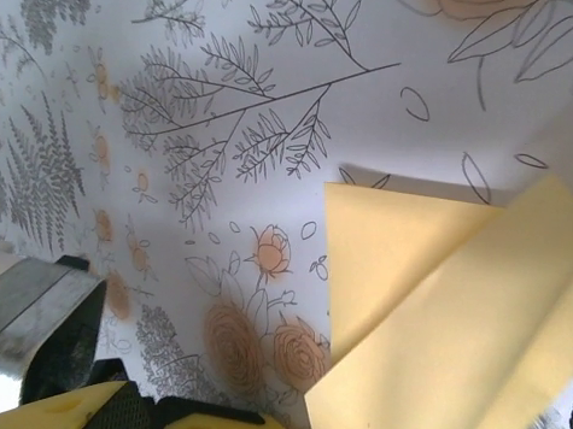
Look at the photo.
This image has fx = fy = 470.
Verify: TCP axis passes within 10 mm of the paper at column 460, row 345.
no
